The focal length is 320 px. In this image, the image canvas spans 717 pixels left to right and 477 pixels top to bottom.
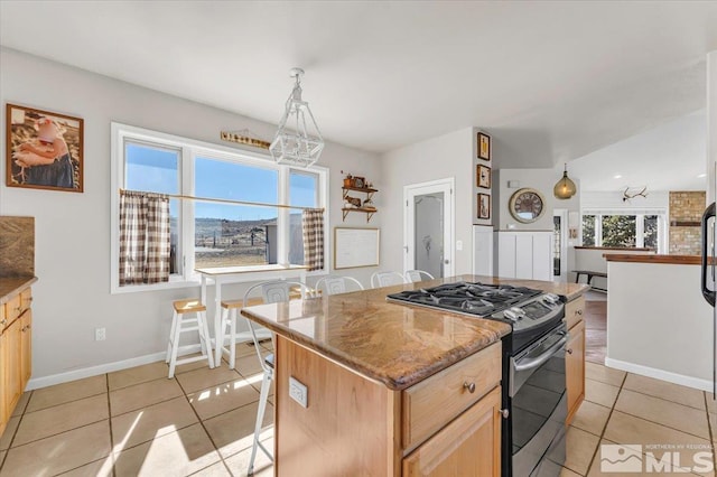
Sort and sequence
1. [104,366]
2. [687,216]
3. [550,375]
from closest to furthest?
1. [550,375]
2. [104,366]
3. [687,216]

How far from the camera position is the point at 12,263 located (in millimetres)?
2465

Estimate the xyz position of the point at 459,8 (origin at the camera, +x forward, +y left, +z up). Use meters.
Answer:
(2.00, -0.63, 1.43)

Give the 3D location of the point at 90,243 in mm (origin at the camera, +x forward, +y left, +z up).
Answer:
(2787, 2319, -44)

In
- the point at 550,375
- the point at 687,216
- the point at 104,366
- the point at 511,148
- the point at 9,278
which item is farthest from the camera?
the point at 687,216

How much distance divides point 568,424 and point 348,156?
3.99 m

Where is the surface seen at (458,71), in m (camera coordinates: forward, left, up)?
(2.74, -0.85, 1.42)

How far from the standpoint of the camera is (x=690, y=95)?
3430mm

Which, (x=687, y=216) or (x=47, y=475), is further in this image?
(x=687, y=216)

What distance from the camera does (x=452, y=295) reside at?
5.74 ft

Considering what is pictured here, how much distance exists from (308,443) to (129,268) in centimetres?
271

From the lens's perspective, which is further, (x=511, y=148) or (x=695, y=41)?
(x=511, y=148)

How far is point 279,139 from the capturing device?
249 centimetres

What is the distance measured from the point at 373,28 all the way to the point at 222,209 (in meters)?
2.49

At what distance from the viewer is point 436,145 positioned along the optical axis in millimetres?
4453

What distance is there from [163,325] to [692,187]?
1292 centimetres

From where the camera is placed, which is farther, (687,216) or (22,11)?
(687,216)

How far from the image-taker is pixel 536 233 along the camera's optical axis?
560 centimetres

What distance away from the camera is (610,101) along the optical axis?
135 inches

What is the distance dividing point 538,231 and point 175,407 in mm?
5730

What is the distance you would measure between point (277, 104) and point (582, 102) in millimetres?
3215

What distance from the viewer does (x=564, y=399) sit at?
167 cm

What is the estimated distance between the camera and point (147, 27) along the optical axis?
7.17ft
